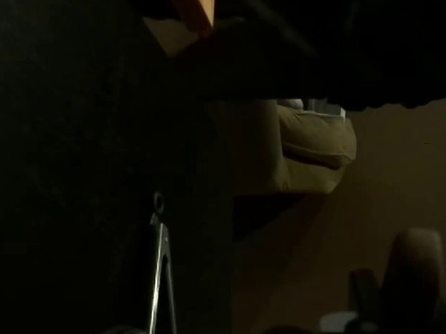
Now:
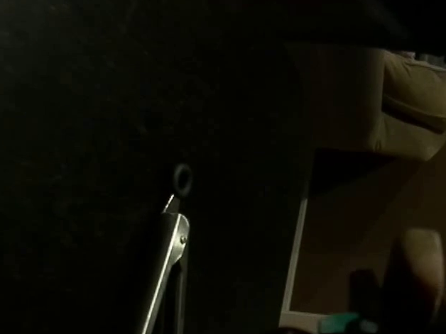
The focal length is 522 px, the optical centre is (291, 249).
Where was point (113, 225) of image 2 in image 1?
[124, 232]
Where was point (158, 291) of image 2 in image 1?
[158, 272]
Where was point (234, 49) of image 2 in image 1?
[175, 115]
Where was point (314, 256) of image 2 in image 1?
[244, 295]
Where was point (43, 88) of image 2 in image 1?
[82, 148]
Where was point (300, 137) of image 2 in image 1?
[226, 174]
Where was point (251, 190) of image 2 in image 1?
[200, 212]
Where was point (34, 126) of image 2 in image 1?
[80, 170]
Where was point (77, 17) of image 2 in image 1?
[92, 105]
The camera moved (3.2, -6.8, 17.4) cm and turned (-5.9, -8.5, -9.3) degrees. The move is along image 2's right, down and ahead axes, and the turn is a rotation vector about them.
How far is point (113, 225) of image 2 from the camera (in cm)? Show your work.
In image 1: (124, 232)
Lens distortion: small
Corrected for the turn = (124, 232) rotated by (5.9, 8.5, 9.3) degrees = (214, 159)
Shift in x = 214 - 113 = 101 px
Pixels from centre = 214 - 291 = -77 px
Depth = (focal length * move right - pixels from centre * move ahead) / shift = (522 * 3.2 - (-77) * 17.4) / 101 = (1670.4 - (-1339.8)) / 101 = 3010.2 / 101 = 29.8 cm
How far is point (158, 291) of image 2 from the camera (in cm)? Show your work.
In image 1: (158, 272)
Lens distortion: small
Corrected for the turn = (158, 272) rotated by (5.9, 8.5, 9.3) degrees = (240, 203)
Shift in y = 203 - 291 = -88 px
Pixels from centre = 203 - 249 = -46 px
Depth = (focal length * move down - pixels from centre * move ahead) / shift = (522 * (-6.8) - (-46) * 17.4) / (-88) = (-3549.6 - (-800.4)) / (-88) = -2749.2 / (-88) = 31.2 cm
